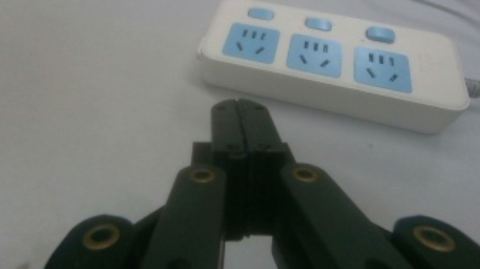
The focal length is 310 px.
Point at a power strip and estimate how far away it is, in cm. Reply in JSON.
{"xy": [365, 70], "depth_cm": 19.2}
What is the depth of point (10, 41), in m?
0.25
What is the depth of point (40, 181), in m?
0.18
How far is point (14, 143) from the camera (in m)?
0.20
